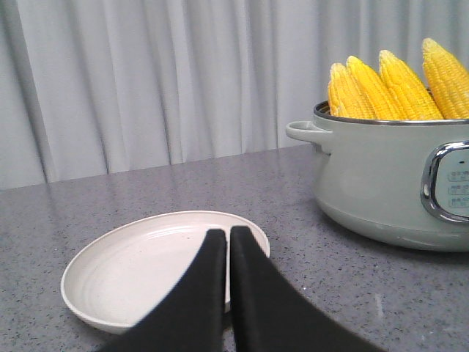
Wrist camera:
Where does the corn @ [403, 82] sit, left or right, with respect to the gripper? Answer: From what I can see, right.
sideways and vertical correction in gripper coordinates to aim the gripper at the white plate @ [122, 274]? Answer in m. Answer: Shift 0.102m left and 0.172m down.
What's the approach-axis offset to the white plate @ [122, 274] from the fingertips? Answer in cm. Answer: About 20.2cm.
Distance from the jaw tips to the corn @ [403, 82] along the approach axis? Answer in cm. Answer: Still 37.2cm.
